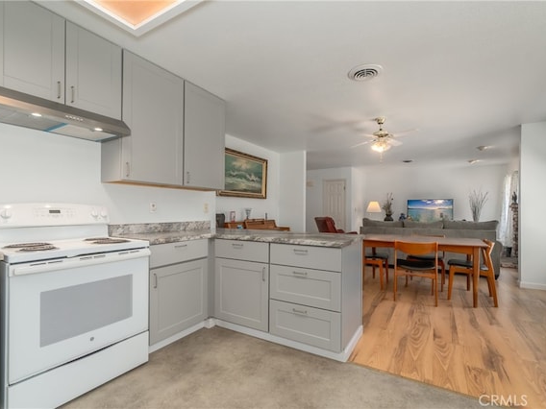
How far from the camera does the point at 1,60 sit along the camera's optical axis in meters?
1.58

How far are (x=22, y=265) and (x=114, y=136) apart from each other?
3.69ft

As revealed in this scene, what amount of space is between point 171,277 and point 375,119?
3.05 metres

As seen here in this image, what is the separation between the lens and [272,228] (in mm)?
4744

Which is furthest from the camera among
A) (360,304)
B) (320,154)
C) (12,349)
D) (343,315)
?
(320,154)

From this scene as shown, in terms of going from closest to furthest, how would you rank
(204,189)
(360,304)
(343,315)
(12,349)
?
(12,349), (343,315), (360,304), (204,189)

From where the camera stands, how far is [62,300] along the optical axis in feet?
5.30

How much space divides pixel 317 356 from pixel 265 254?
0.88m

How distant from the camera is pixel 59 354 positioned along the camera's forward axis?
62.7 inches

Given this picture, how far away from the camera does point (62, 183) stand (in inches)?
83.7

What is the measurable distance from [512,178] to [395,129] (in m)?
5.05

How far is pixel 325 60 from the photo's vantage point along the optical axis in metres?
2.21

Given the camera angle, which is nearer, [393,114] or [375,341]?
[375,341]

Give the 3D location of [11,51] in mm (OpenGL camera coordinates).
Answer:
(-1468, 861, -1619)

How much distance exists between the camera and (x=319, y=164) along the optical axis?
7467mm

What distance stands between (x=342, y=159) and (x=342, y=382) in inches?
218

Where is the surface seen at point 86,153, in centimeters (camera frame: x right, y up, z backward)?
(-148, 41, -228)

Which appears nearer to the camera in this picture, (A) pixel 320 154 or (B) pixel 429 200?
(A) pixel 320 154

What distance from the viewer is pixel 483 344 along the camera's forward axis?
233 cm

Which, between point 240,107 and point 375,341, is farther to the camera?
point 240,107

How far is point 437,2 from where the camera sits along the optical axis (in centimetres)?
158

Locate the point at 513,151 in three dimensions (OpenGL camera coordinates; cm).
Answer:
(483, 107, -553)

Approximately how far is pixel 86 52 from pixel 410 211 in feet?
27.4
